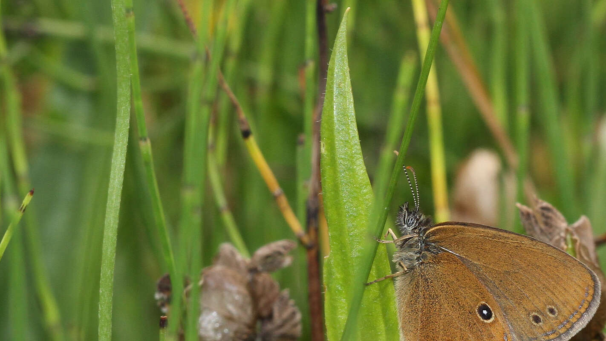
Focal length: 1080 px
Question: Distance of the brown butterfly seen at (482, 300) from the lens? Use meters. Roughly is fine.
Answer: The depth is 0.12 meters.

